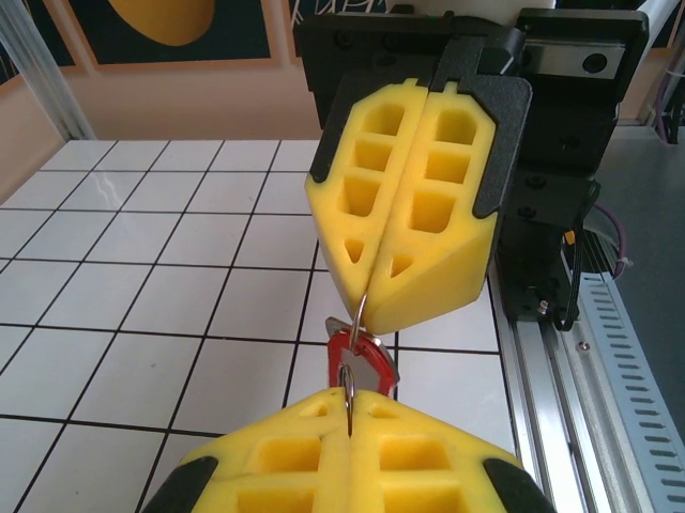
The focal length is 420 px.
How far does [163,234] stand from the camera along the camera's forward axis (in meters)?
0.564

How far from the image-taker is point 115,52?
709 millimetres

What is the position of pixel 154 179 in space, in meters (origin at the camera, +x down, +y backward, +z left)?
(-0.125, -0.657, 0.290)

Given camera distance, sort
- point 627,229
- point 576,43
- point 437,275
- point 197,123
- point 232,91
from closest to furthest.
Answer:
1. point 437,275
2. point 576,43
3. point 627,229
4. point 232,91
5. point 197,123

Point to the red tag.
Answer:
(362, 358)

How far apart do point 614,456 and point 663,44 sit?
58.7 cm

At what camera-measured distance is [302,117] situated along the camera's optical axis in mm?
748

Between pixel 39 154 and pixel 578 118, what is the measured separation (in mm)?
882

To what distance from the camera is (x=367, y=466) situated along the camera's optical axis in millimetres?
62

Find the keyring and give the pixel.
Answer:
(347,382)

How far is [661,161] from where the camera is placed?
1.965ft

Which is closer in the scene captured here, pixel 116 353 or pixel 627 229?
pixel 116 353

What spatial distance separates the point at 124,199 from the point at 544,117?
0.625 metres

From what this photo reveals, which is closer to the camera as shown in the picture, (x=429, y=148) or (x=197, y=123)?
(x=429, y=148)

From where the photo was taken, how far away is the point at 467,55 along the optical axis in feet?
0.384

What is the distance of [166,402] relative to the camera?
395 millimetres

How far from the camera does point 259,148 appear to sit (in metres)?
0.700

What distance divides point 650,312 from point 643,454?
15.6 cm

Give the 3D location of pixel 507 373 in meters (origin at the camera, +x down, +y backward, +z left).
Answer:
(0.107, -0.392, -0.156)
